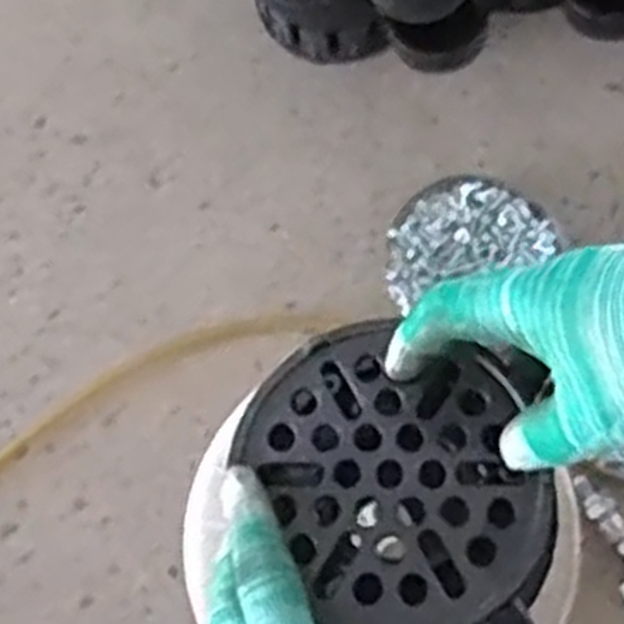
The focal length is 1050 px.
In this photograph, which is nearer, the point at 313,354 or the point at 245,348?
the point at 313,354

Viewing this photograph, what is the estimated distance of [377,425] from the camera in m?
0.458

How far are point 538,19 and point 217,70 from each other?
0.898 feet

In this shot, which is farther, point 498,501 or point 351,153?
point 351,153

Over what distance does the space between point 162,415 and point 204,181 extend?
19.6 cm

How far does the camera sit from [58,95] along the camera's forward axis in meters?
0.864

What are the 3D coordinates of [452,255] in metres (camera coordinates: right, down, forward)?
(0.105, -0.042, 0.781)

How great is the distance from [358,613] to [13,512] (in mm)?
420

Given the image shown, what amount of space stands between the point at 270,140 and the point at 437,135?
0.138m

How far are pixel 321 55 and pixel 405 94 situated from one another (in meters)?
0.075

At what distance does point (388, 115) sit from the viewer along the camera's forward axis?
85.3 cm

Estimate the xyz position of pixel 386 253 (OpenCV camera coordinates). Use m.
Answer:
(0.057, -0.044, 0.790)

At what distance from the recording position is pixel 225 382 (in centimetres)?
78.2

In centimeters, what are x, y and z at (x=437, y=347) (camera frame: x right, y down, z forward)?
(5.2, 1.4, 43.3)

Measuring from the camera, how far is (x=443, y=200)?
0.781 meters

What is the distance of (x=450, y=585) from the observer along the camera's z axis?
1.411 feet

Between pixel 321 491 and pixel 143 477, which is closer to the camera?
pixel 321 491

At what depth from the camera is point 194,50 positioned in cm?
89.7

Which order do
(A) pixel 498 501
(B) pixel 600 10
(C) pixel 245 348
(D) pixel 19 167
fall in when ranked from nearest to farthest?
(A) pixel 498 501 → (B) pixel 600 10 → (C) pixel 245 348 → (D) pixel 19 167

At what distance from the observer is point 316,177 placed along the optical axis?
84.0 centimetres

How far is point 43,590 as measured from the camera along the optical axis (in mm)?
766

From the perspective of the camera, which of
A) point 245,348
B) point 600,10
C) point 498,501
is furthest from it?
point 245,348

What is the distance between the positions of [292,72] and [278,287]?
196 mm
